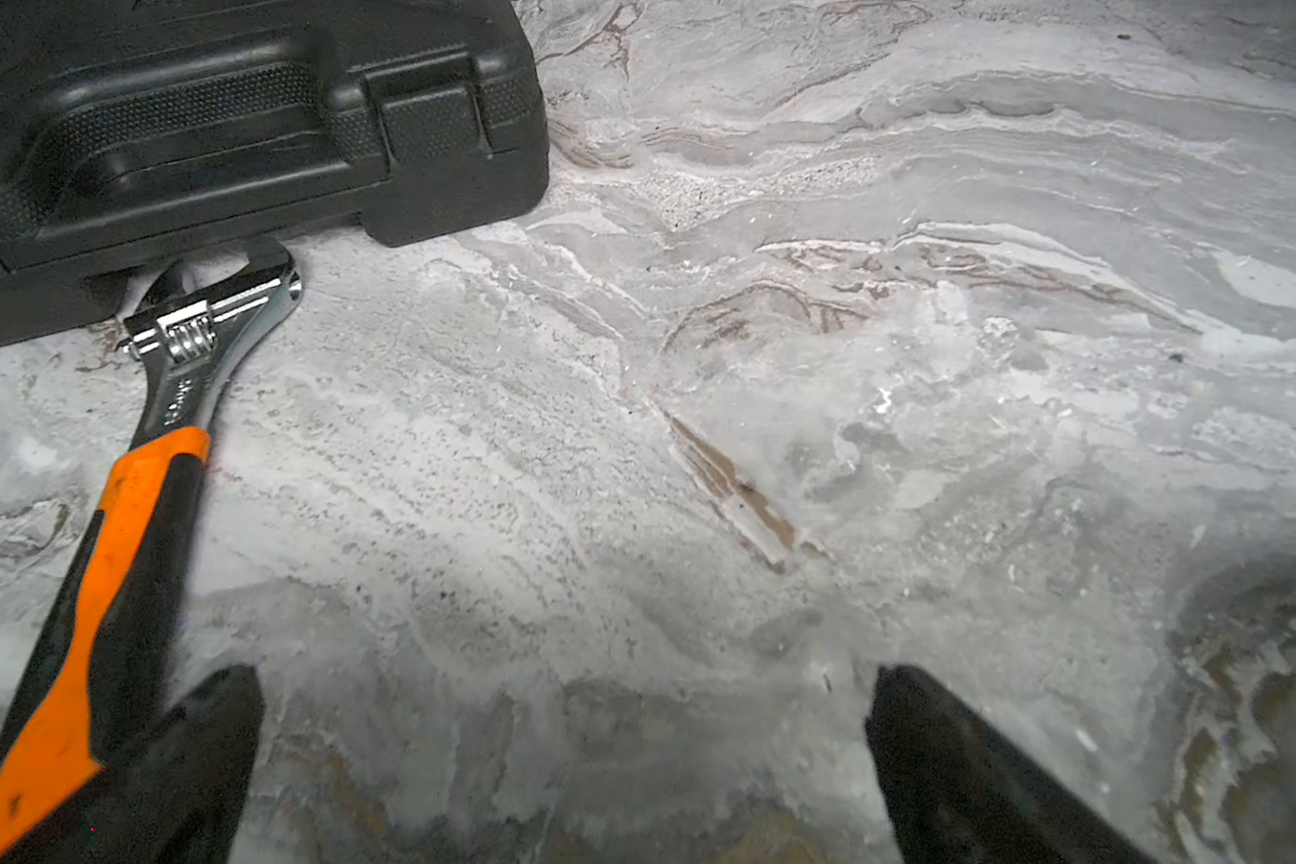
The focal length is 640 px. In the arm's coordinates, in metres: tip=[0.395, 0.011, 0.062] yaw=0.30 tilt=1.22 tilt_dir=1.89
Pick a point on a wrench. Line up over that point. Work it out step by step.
Wrench: pixel (84, 702)
Where the gripper would land: (590, 788)
Offset right in the picture ~ -0.108 m
Offset up in the picture ~ 0.014 m
Picture right, in the arm's axes = (cos(yaw), sin(yaw)) = (cos(0.30), sin(0.30)) = (0.955, 0.296)
Picture up, in the arm's axes = (-sin(yaw), cos(yaw)) = (-0.296, 0.955)
Move = offset right * picture right + offset up * picture up = -0.108 * (0.955, 0.296) + 0.014 * (-0.296, 0.955) = (-0.107, -0.019) m
New position = tip + move = (0.395, 0.011) + (-0.107, -0.019) = (0.288, -0.008) m
Distance to move = sqrt((-0.107)**2 + (-0.019)**2) = 0.109 m
Lined up before the move (within 0.02 m)? 0.109 >= 0.02, so no
